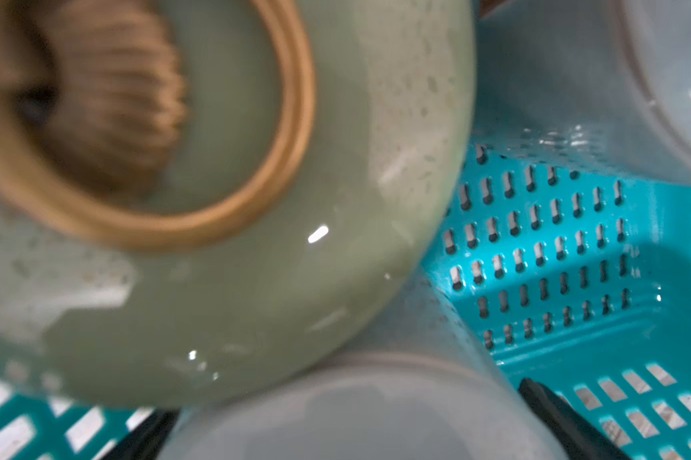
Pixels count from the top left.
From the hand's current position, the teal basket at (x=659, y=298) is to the right.
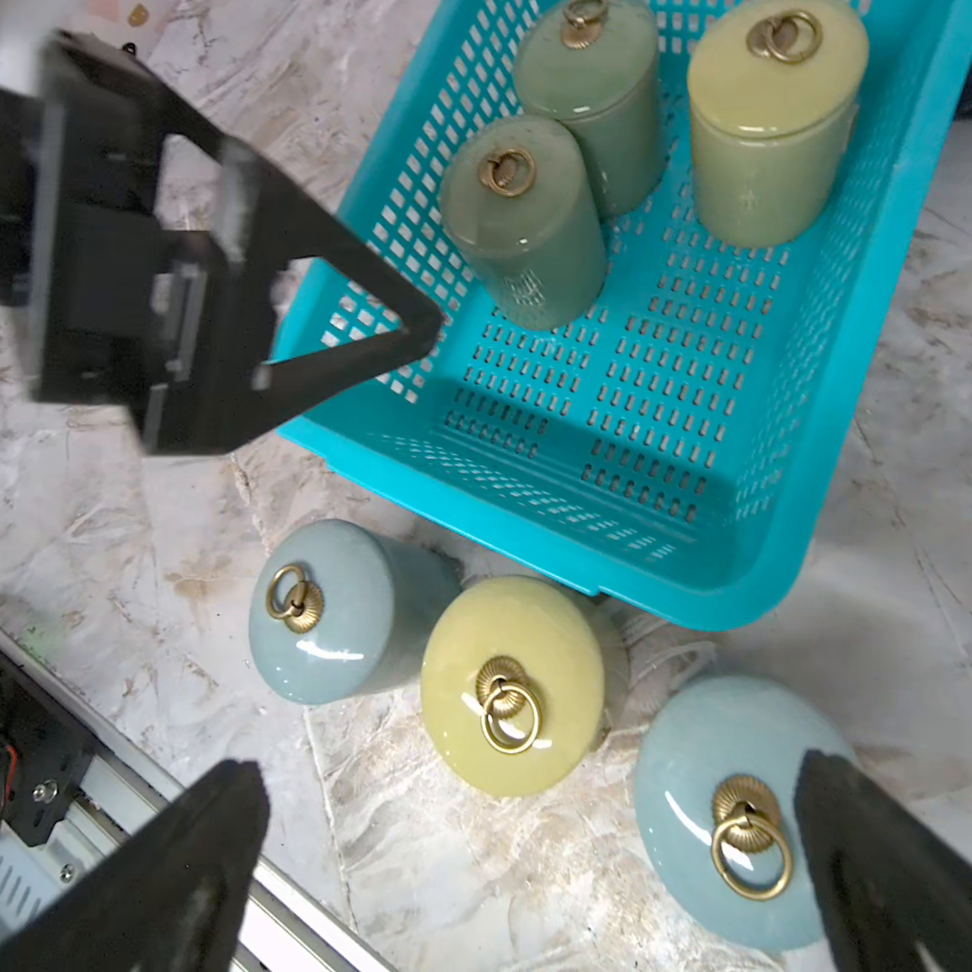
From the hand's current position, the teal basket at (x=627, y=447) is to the right.
